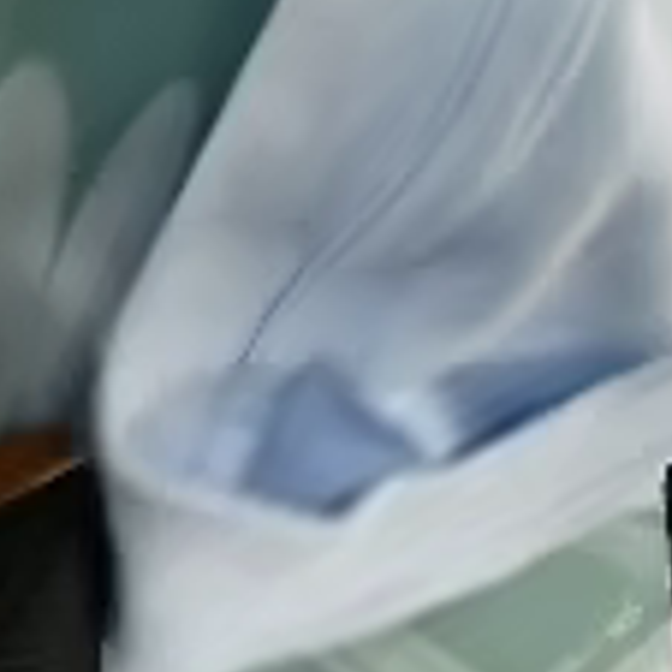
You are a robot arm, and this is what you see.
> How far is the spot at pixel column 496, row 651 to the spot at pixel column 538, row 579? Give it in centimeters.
~1.7 cm
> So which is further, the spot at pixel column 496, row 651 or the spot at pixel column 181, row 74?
The spot at pixel column 496, row 651, by depth.
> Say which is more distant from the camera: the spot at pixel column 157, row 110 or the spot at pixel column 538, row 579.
Farther: the spot at pixel column 538, row 579
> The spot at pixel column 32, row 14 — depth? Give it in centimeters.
13.5 cm, roughly.
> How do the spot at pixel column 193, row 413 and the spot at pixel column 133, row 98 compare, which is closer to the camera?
Closer: the spot at pixel column 133, row 98
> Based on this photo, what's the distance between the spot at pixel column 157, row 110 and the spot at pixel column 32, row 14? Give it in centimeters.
Best guess: 2.0 cm.
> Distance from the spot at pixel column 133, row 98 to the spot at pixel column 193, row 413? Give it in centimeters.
Estimated: 4.5 cm.
